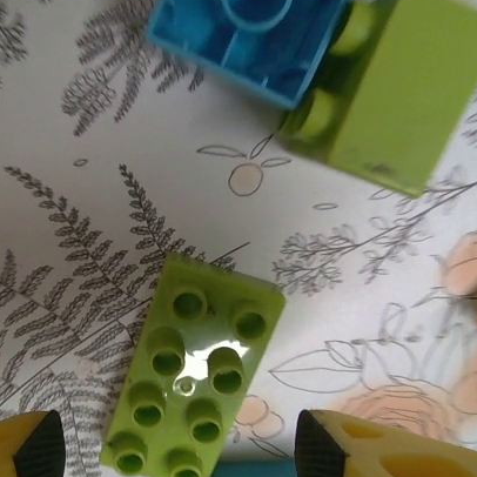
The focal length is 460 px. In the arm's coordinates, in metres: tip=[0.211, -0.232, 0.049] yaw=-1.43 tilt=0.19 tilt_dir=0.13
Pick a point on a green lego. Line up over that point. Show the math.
Green lego: at (212, 317)
Where the gripper would land: (178, 376)
Offset right in the picture ≈ 0.008 m
Offset up in the picture ≈ 0.015 m
Picture right, in the arm's axes = (cos(yaw), sin(yaw)) = (cos(-1.43), sin(-1.43)) = (0.140, -0.990)
Picture up, in the arm's axes = (-sin(yaw), cos(yaw)) = (0.990, 0.140)
Move = offset right · picture right + offset up · picture up = 0.008 · (0.140, -0.990) + 0.015 · (0.990, 0.140) = (0.016, -0.006) m
Goal = tip + move = (0.211, -0.232) + (0.016, -0.006) = (0.227, -0.238) m
Length of the move = √(0.016² + (-0.006)²) = 0.017 m
Lined up to begin with (within 0.02 m)? 0.017 < 0.02, so yes
